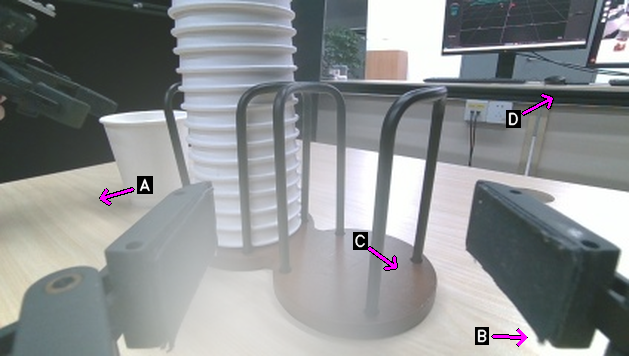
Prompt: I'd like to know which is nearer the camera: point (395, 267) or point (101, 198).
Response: point (395, 267)

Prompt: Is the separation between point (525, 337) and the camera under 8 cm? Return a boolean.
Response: false

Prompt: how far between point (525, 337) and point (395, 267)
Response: approximately 7.8 cm

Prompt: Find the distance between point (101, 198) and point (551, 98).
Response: approximately 110.3 cm

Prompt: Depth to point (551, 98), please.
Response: approximately 91.7 cm

